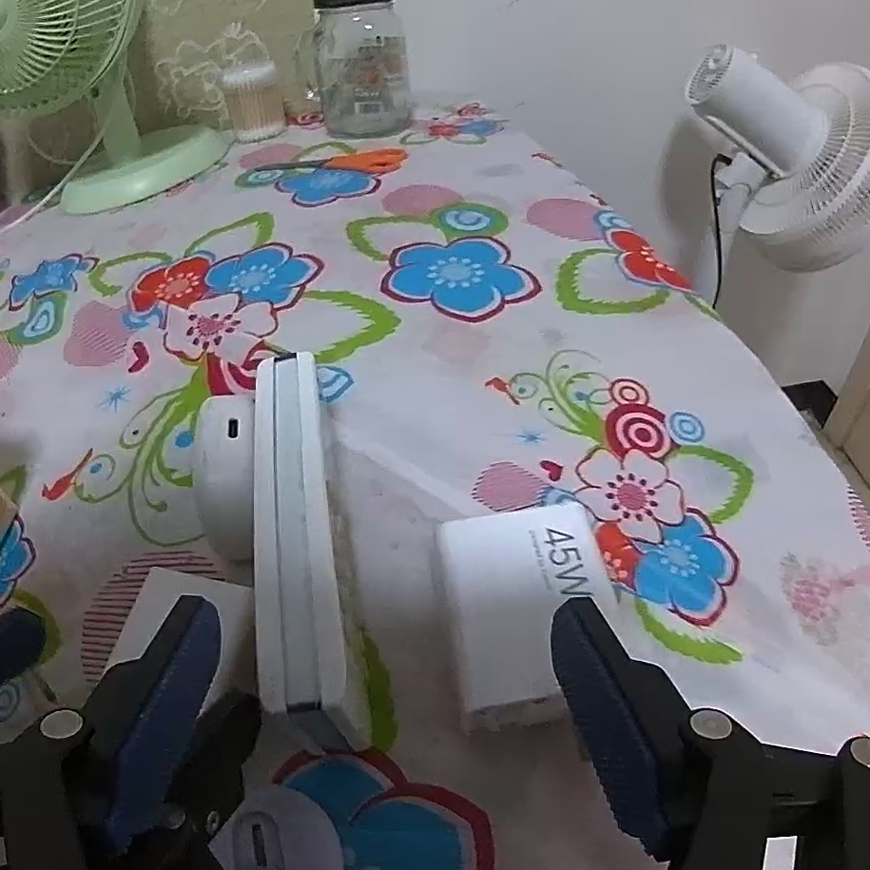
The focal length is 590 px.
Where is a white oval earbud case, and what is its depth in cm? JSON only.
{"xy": [228, 480], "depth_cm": 16.4}
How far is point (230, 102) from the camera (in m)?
0.484
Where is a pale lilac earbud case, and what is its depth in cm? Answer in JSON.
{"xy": [276, 860], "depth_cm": 11.8}
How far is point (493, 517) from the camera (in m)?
0.162
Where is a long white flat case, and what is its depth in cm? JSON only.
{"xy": [295, 547], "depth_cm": 14.4}
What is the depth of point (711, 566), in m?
0.170
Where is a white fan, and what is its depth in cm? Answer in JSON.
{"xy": [808, 166], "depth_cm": 45.4}
